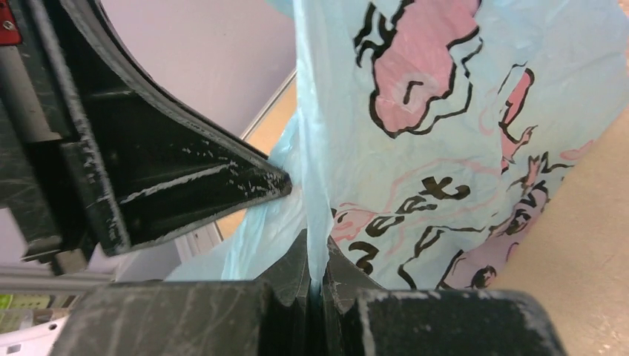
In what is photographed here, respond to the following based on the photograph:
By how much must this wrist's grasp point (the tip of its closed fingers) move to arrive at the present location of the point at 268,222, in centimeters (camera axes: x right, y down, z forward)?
(-2.6, -0.5, 2.4)

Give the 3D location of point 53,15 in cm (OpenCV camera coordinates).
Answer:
(-8.2, -5.2, 9.8)

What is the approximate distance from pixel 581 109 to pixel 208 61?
0.454 m

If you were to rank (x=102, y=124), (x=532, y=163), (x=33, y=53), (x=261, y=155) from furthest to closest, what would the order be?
1. (x=532, y=163)
2. (x=261, y=155)
3. (x=102, y=124)
4. (x=33, y=53)

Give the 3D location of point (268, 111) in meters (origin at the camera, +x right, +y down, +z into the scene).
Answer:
(-0.083, -0.113, 0.516)

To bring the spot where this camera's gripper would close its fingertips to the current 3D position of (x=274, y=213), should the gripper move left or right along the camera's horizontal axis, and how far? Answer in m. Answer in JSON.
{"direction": "left", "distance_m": 0.023}

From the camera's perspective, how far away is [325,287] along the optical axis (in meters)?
0.080

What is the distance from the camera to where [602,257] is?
23.2 centimetres

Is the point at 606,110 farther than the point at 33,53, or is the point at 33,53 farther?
the point at 606,110

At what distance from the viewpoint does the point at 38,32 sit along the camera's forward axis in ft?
0.310

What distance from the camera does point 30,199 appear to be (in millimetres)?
101

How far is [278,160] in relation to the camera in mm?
172

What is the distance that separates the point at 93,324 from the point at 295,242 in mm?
91

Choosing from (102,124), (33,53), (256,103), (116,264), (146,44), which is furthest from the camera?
(116,264)

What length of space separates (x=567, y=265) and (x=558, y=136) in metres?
0.098

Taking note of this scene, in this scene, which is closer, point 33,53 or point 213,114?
point 33,53

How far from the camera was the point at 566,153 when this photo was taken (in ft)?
0.807

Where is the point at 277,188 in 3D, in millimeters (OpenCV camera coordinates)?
(-23, 3, 168)

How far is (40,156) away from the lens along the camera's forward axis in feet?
0.343

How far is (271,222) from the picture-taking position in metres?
0.172

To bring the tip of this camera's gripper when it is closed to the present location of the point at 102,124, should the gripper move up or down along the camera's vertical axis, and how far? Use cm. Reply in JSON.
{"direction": "up", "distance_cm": 4.7}

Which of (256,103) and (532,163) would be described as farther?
(256,103)

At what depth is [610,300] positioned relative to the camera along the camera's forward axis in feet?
0.732

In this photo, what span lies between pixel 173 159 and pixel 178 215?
26mm

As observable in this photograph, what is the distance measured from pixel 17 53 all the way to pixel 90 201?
5.0 cm

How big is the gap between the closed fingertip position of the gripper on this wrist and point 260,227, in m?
0.038
